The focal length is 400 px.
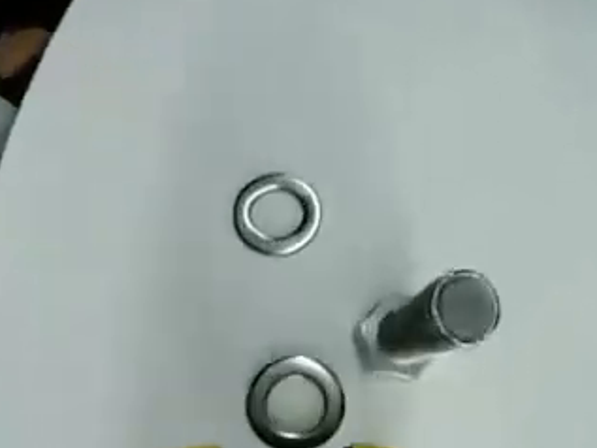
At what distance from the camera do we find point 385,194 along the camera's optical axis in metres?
0.169

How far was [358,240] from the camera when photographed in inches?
6.33

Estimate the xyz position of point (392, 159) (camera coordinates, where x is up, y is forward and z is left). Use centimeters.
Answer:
(3.0, 17.6, -4.3)

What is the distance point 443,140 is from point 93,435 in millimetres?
204

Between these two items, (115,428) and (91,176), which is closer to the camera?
(115,428)

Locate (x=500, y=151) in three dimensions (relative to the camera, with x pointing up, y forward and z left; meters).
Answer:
(0.039, 0.181, -0.101)

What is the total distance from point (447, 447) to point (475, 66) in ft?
0.645

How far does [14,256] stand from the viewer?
15.6 cm

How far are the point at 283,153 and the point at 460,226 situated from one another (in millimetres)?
84

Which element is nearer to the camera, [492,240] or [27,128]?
[492,240]

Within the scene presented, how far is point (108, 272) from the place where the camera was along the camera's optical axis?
154 mm

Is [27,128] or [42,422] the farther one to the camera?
[27,128]

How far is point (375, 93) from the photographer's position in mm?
191

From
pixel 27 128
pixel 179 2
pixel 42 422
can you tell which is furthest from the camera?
pixel 179 2

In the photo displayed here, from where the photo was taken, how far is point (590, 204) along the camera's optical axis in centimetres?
17.3

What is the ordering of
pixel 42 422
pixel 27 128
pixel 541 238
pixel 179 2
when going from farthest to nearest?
pixel 179 2
pixel 27 128
pixel 541 238
pixel 42 422

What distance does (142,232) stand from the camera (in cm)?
16.1

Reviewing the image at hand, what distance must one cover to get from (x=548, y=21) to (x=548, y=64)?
0.061 metres

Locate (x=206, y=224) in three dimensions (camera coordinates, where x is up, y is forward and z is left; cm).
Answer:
(0.0, 16.2, 3.8)

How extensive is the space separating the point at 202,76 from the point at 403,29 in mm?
120

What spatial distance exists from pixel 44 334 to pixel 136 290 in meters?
0.049

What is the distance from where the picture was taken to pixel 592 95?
205 mm

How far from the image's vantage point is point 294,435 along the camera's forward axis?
130mm
